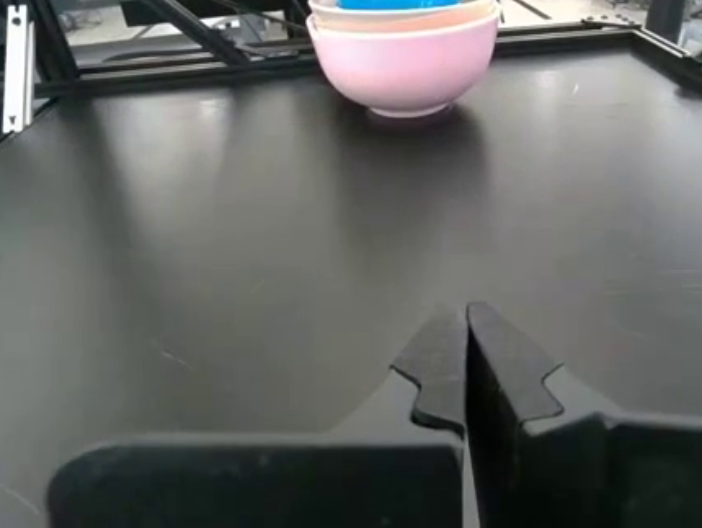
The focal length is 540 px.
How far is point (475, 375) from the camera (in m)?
0.085
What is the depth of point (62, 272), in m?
0.333
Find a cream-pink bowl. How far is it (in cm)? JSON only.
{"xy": [404, 72], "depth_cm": 45.2}
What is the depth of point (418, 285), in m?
0.299
